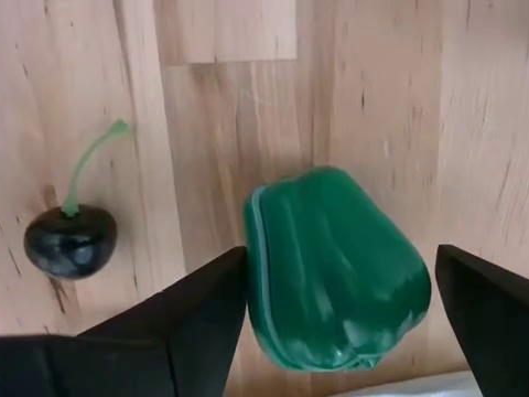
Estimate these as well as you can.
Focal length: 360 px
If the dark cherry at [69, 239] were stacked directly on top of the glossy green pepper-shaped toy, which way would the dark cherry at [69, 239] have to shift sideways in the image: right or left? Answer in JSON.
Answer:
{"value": "right"}
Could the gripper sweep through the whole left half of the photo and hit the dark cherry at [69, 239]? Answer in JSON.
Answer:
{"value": "yes"}
